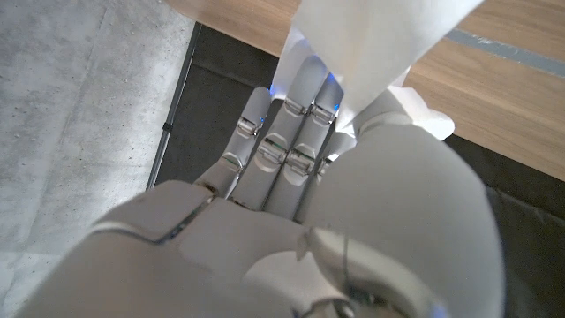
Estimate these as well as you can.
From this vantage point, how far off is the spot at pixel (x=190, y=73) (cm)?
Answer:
64.7 centimetres
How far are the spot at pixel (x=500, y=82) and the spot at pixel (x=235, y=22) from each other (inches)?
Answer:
20.0 inches
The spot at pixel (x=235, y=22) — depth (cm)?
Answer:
47.4 centimetres
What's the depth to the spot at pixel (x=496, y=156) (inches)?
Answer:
17.0 inches
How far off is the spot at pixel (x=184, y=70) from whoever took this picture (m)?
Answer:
0.652 metres
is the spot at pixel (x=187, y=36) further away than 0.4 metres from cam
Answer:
Yes
